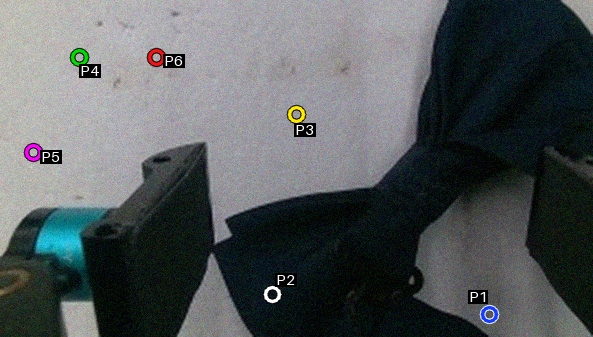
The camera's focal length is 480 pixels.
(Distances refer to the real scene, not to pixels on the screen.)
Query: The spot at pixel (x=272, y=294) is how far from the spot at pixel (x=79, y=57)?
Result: 9.6 cm.
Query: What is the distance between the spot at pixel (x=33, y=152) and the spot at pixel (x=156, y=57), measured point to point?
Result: 4.9 cm.
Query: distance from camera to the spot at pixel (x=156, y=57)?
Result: 14.7 cm.
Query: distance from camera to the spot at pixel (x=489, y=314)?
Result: 12.6 cm.
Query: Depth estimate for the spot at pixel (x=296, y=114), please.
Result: 13.8 cm.
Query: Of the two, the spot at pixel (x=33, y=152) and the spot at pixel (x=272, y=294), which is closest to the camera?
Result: The spot at pixel (x=272, y=294).
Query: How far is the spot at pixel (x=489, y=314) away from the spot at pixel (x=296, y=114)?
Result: 7.6 cm.
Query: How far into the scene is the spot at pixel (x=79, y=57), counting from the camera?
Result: 15.2 cm.
